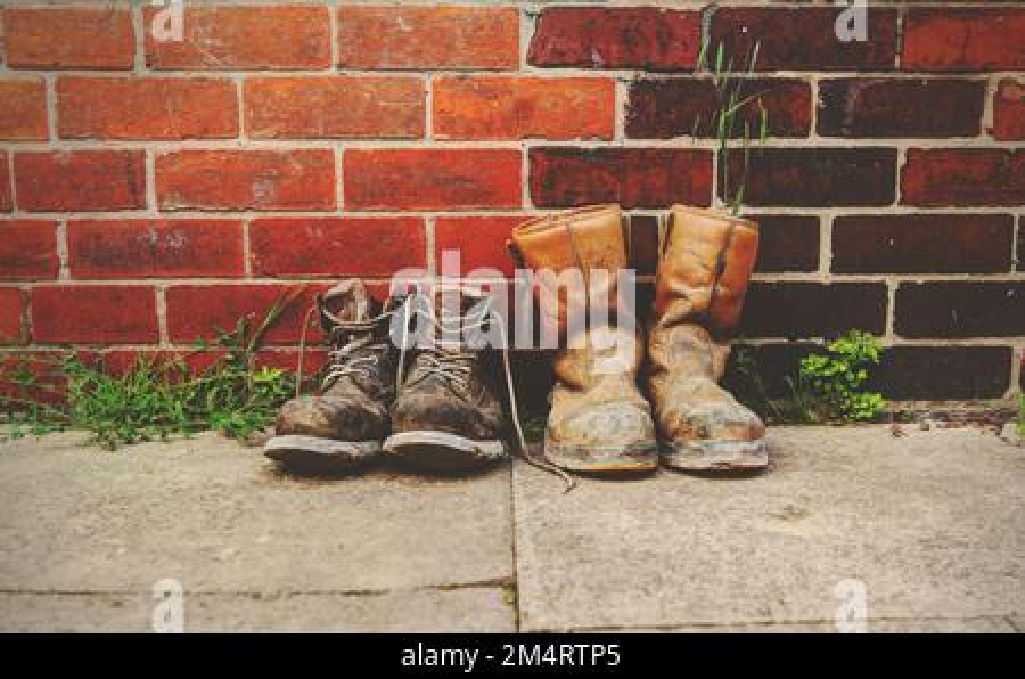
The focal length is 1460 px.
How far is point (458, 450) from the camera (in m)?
1.502
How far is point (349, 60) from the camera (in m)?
1.696
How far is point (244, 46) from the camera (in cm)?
169.3
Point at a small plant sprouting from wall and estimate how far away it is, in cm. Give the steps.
Pixel: (732, 117)
Opposite edges: (720, 44), (739, 213)
Size in pixels = sqrt((739 - 720)^2 + (213 - 44)^2) = 170 px
Real size: about 19.8 cm
Distance from the camera = focal length * real size / size in pixels = 1460 * 19.8 / 170 = 170.0 cm
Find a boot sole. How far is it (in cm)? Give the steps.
Pixel: (445, 450)
Opposite edges: (386, 445), (506, 456)
Size in pixels = sqrt((506 - 386)^2 + (456 - 445)^2) = 121 px
Real size: about 12.5 cm
Distance from the camera = focal length * real size / size in pixels = 1460 * 12.5 / 121 = 150.8 cm
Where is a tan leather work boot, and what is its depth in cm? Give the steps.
Pixel: (591, 347)
Opposite edges: (570, 210), (611, 470)
Size in pixels = sqrt((611 - 570)^2 + (470 - 210)^2) = 263 px
Real size: about 28.8 cm
Distance from the camera = focal length * real size / size in pixels = 1460 * 28.8 / 263 = 159.9 cm
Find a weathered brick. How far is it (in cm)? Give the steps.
Pixel: (702, 103)
Opposite edges: (627, 110), (809, 105)
Size in pixels = sqrt((809 - 627)^2 + (110 - 105)^2) = 182 px
Real size: about 21.3 cm
Distance from the camera = focal length * real size / size in pixels = 1460 * 21.3 / 182 = 170.9 cm
